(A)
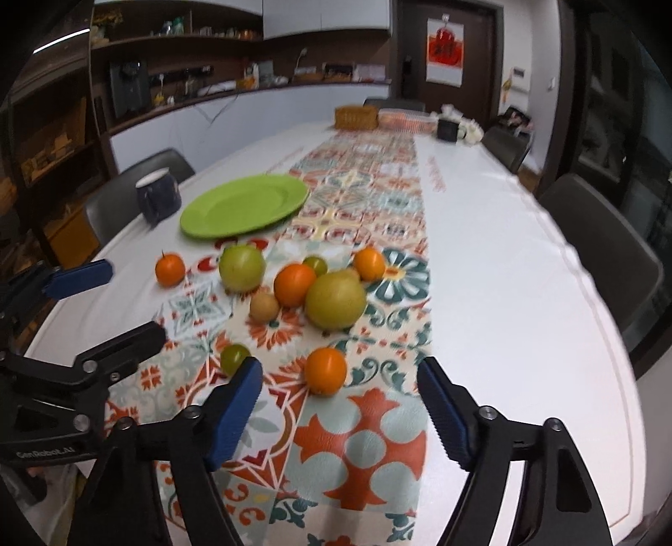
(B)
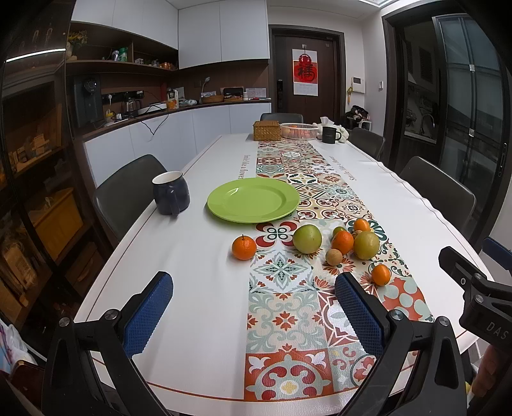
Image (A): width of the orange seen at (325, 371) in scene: 31 mm.
